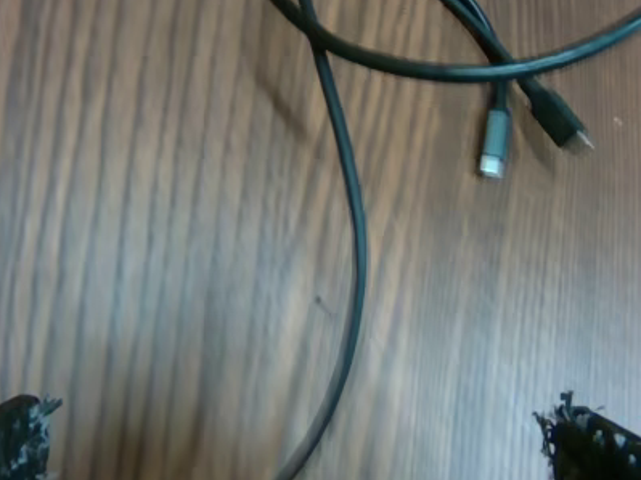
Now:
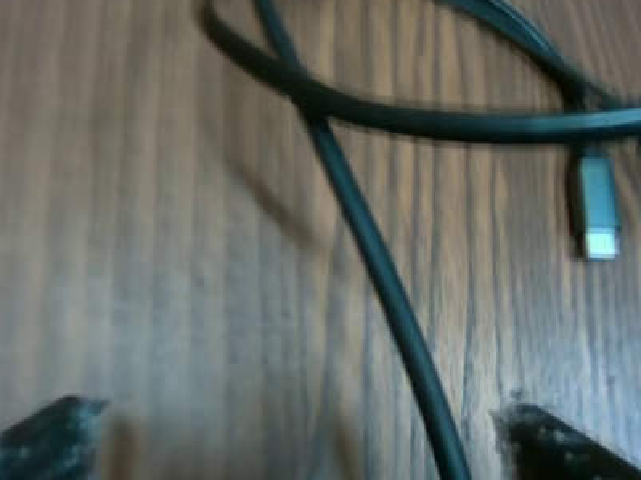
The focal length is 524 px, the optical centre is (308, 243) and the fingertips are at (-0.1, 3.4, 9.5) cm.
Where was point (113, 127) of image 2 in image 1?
[184, 37]
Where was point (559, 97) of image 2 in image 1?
[488, 61]
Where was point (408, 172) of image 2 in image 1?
[376, 99]
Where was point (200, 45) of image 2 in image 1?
out of view
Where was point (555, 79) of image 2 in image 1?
[488, 53]
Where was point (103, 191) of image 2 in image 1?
[173, 79]
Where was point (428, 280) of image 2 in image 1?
[375, 170]
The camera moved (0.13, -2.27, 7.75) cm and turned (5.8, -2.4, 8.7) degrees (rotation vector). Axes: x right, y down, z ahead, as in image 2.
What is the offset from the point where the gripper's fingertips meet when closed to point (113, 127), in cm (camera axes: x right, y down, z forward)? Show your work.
Match in image 1: (184, 37)
Lens distortion: small
Without the rotation = (184, 37) rotated by (-5.8, 2.4, -8.7) degrees = (186, 116)
Shift in x = 186 - 113 = 73 px
Pixels from centre = 186 - 308 = -122 px
Depth = (focal length * move right - pixels from centre * move ahead) / shift = (524 * 0.13 - (-122) * 7.75) / 73 = (68.12 - (-945.5)) / 73 = 1013.62 / 73 = 13.9 cm
Right of the camera = (x - centre x) * depth / focal length = (113 - 308) * 13.9 / 524 = -5.2 cm
Down from the camera = (y - centre y) * depth / focal length = (127 - 243) * 13.9 / 524 = -3.1 cm
Offset = (right, down, depth) - fingertips = (-5.2, -3.1, 13.9) - (-0.1, 3.4, 9.5) = (-5.1, -6.5, 4.4) cm
Between the fingers? no
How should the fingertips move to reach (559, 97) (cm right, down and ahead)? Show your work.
Match in image 1: (488, 61)
Lens distortion: small
Without the rotation = (488, 61) rotated by (-5.8, 2.4, -8.7) degrees = (481, 90)
Shift in x = 481 - 559 = -78 px
Pixels from centre = 481 - 308 = 173 px
Depth = (focal length * move right - pixels from centre * move ahead) / shift = (524 * 0.13 - 173 * 7.75) / (-78) = (68.12 - 1340.75) / (-78) = -1272.63 / (-78) = 16.3 cm
Right of the camera = (x - centre x) * depth / focal length = (559 - 308) * 16.3 / 524 = 7.8 cm
Down from the camera = (y - centre y) * depth / focal length = (97 - 243) * 16.3 / 524 = -4.5 cm
Offset = (right, down, depth) - fingertips = (7.8, -4.5, 16.3) - (-0.1, 3.4, 9.5) = (7.9, -7.9, 6.8) cm
Between the fingers? no
